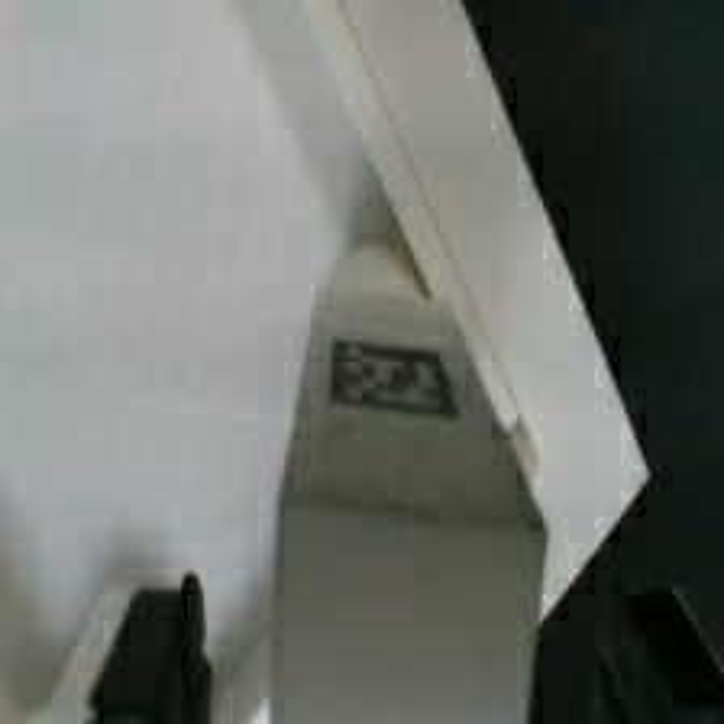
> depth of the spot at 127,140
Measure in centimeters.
14.3cm
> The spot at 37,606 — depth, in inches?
6.5in
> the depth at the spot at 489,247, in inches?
4.7in
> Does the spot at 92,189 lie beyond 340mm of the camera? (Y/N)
N
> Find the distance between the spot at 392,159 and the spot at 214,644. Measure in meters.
0.107m
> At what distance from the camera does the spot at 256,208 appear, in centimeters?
14.5cm
